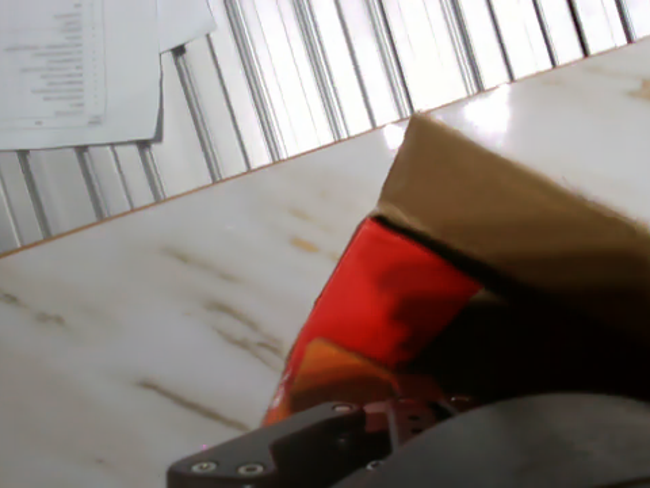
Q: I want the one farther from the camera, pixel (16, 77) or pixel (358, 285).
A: Pixel (16, 77)
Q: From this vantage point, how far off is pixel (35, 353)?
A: Around 44.3 centimetres
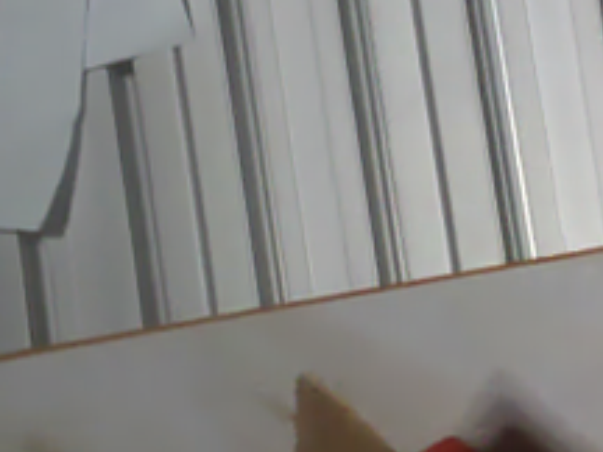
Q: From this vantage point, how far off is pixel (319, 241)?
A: Around 43.4 centimetres
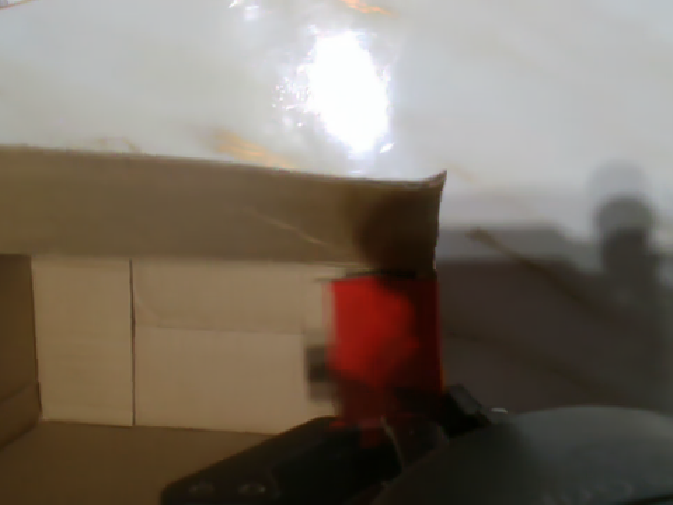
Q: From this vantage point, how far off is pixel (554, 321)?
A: Around 35.4 centimetres
